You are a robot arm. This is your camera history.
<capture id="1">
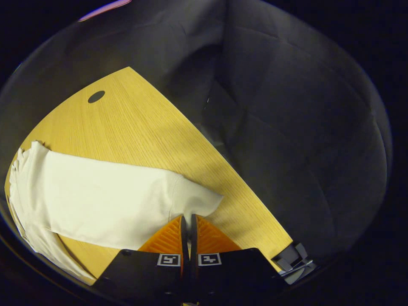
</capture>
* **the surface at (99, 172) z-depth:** 15.7 centimetres
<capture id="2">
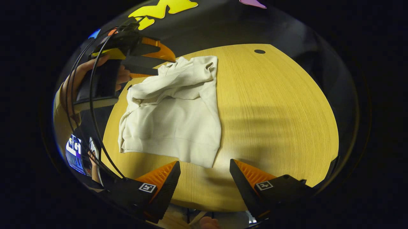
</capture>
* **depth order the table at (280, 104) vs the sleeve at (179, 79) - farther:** The sleeve
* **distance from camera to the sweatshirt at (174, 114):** 26.5 centimetres
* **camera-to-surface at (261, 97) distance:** 22.5 centimetres
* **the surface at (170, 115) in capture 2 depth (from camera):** 26.8 centimetres
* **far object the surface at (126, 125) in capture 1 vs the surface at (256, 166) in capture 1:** The surface at (256, 166) in capture 1
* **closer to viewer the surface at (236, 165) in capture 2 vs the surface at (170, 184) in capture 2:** The surface at (170, 184) in capture 2
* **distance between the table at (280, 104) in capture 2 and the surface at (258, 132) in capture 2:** 10.2 centimetres
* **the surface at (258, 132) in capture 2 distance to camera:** 19.0 centimetres
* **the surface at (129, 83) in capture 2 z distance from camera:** 63.6 centimetres
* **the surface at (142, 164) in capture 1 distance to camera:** 17.9 centimetres
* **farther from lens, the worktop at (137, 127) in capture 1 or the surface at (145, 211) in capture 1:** The worktop at (137, 127) in capture 1
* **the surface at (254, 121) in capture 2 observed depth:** 20.3 centimetres
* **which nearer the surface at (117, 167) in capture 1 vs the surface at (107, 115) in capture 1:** The surface at (117, 167) in capture 1
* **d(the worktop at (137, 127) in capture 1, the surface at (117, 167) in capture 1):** 8.7 centimetres
